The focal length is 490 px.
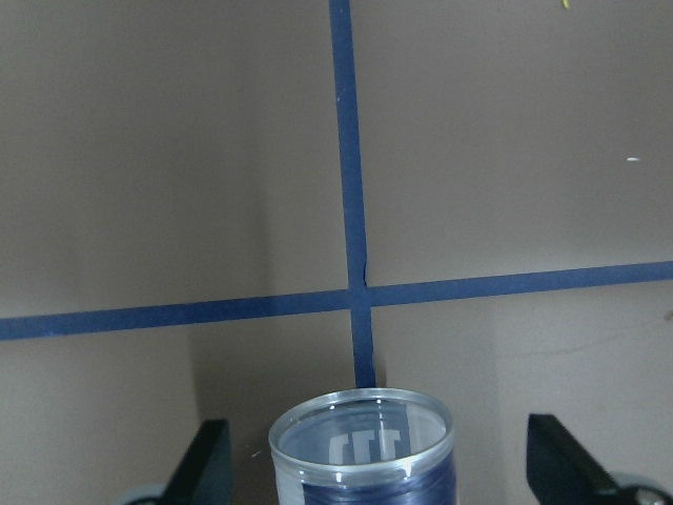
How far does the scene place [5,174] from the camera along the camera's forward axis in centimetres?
21.2

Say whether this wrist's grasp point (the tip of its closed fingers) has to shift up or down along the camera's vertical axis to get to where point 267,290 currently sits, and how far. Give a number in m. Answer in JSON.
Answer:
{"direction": "up", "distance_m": 0.040}

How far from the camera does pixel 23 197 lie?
21.4 cm

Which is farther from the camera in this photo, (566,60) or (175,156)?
(566,60)

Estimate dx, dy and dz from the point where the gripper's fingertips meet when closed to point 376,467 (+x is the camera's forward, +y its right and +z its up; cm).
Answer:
(0.8, 0.1, -1.5)

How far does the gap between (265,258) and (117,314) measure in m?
0.071

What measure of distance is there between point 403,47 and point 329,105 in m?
0.045

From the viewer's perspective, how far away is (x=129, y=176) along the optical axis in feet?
0.719

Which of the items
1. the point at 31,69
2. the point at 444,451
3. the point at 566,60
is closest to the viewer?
the point at 444,451

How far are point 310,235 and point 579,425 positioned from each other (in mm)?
173

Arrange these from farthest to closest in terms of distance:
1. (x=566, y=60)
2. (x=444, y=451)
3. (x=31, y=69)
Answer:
(x=566, y=60)
(x=31, y=69)
(x=444, y=451)

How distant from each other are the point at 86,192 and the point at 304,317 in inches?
4.47

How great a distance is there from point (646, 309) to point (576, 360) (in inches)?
1.84

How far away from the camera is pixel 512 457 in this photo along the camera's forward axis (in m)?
0.250

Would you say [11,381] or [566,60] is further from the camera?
[566,60]

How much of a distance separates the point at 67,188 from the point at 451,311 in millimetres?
188

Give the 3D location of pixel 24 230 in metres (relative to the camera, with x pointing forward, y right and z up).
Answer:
(0.214, -0.141, 0.008)

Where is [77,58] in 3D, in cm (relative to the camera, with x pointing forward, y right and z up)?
(21.4, -11.7, 8.4)

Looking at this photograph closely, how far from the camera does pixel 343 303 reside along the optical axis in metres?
0.234

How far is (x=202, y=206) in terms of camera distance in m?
0.224

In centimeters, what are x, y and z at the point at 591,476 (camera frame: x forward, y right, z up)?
(11.2, 5.7, -5.2)

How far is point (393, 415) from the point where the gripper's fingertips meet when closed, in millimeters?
65

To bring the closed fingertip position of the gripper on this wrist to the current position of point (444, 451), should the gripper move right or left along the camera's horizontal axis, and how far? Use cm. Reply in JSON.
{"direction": "right", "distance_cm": 2.6}

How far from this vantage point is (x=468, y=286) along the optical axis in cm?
24.3

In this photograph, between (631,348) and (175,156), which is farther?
(631,348)

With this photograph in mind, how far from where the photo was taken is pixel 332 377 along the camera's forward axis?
9.29 inches

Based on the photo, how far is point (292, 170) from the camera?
229 mm
